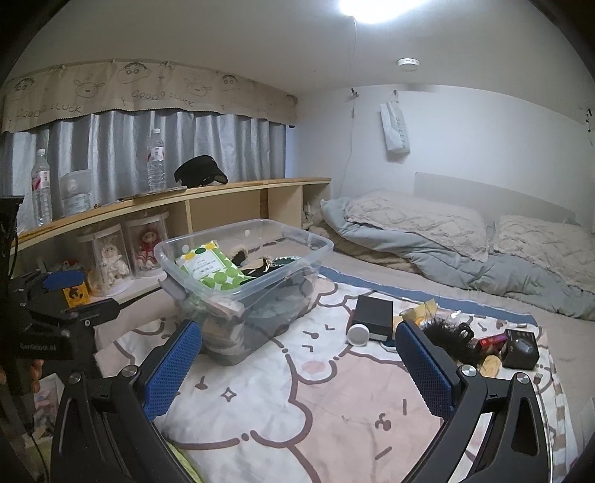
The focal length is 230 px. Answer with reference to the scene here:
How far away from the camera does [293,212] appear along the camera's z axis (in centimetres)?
131.0

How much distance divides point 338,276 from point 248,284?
499 mm

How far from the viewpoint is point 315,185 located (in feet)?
5.055

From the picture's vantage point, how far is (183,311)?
1.428 ft

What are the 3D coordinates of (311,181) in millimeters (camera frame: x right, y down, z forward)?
(66, -431, 1294)

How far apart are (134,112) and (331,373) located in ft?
3.826

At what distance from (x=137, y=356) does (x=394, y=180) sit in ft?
4.740

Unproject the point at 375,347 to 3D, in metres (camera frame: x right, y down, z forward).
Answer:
(0.169, 0.209, 0.462)

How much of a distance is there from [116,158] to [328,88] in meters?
1.332

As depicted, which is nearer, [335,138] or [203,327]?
[203,327]

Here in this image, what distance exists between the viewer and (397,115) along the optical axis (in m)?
1.045

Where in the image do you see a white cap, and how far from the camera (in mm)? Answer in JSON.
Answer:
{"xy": [359, 333], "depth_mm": 474}

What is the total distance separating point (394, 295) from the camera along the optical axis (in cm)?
62.6

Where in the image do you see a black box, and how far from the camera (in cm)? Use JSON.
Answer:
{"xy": [373, 314], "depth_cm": 51.0}

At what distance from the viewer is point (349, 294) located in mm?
681

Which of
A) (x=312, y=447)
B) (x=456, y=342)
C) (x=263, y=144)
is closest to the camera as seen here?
(x=312, y=447)

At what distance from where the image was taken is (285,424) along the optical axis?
28.2 centimetres

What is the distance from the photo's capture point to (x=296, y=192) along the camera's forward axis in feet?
4.127

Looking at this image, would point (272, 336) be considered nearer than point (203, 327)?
No
